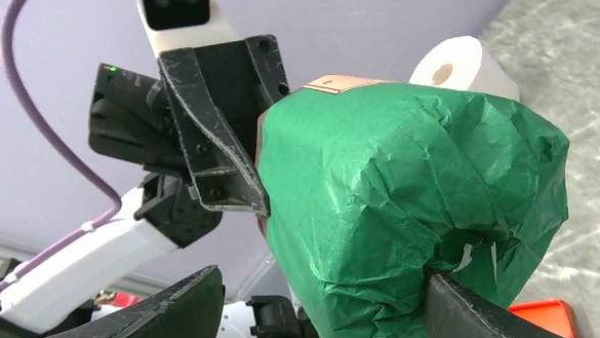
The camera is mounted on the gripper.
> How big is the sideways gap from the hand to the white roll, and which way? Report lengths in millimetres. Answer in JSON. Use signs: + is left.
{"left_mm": -157}
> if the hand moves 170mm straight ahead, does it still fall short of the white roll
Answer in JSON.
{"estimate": true}
